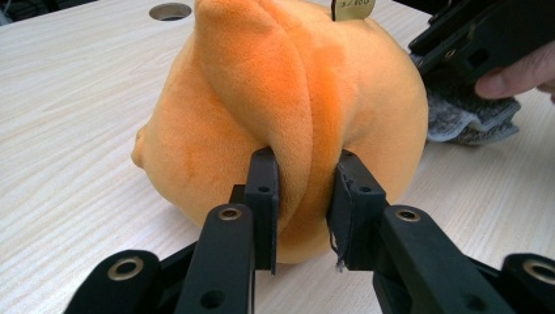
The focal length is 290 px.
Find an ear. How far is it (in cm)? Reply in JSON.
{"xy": [249, 72], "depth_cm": 10.0}
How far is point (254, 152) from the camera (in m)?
0.10
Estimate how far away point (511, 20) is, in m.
0.14
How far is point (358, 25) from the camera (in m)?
0.11
